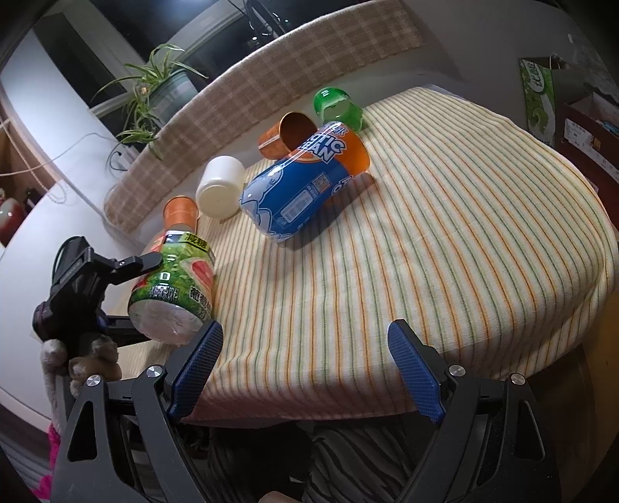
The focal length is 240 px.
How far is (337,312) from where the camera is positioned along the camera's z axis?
6.17 inches

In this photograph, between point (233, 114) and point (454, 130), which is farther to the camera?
point (233, 114)

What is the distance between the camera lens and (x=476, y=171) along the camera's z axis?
0.155 m

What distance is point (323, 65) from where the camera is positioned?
1.081 ft

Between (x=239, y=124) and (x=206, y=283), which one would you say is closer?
(x=206, y=283)

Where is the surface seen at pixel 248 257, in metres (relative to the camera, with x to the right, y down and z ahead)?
(-0.062, 0.000, 0.254)

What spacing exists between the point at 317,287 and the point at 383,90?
0.416 m

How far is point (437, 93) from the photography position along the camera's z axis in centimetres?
26.2

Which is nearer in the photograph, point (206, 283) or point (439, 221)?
point (439, 221)

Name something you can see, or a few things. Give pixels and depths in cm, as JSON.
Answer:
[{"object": "table", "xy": [445, 239], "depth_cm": 14.3}]

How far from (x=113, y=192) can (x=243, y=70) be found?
487 millimetres

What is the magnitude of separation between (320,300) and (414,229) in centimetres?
8.7

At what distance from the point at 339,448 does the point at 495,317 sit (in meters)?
0.233

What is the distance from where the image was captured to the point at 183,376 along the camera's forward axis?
2.64 inches

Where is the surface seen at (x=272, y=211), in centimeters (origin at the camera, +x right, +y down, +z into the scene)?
(-2.7, -3.8, 19.5)

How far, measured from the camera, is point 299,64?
0.327m

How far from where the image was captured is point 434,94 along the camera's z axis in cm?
26.4

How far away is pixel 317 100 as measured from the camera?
318 millimetres
